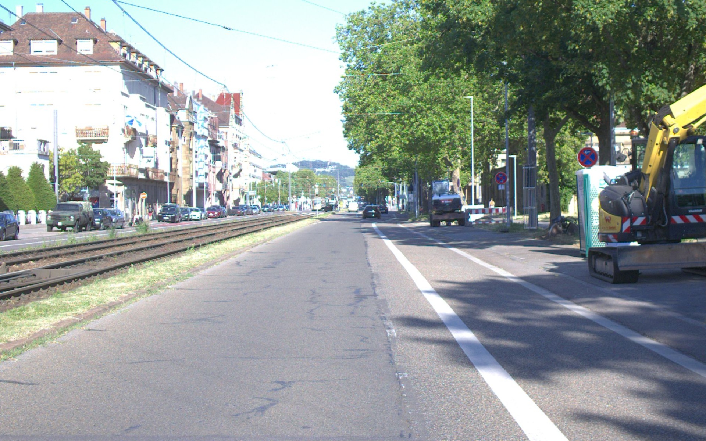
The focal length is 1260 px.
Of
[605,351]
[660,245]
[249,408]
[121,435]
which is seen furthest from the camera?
[660,245]

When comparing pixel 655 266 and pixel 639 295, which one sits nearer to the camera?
pixel 639 295

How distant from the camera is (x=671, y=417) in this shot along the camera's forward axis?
30.9 feet

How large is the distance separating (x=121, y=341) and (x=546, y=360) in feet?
15.4

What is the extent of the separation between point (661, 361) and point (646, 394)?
243 centimetres

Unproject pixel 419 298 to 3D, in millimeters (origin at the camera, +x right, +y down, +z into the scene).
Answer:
(1099, 1304, 20072)

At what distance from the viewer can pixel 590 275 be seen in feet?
84.5

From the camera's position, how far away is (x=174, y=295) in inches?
796

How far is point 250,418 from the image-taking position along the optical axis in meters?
9.11

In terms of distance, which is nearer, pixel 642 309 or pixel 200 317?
pixel 200 317

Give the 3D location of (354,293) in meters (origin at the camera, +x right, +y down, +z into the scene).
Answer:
(0.07, 1.29, 21.19)

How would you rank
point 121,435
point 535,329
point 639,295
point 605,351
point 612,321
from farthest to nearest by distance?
point 639,295 → point 612,321 → point 535,329 → point 605,351 → point 121,435

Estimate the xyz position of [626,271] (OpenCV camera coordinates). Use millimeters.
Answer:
(4957, 981, 22636)

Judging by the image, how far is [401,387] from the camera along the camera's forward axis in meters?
10.6

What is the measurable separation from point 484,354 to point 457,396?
2831 mm

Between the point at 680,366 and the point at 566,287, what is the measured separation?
10.9 m

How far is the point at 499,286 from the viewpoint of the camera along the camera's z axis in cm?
2380

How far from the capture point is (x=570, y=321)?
1717 cm

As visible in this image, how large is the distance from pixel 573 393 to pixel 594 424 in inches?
58.0

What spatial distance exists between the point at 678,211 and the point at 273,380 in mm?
14167

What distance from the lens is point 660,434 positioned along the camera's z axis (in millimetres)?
8733

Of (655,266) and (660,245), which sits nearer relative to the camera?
(655,266)

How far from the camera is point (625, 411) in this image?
9.55 meters
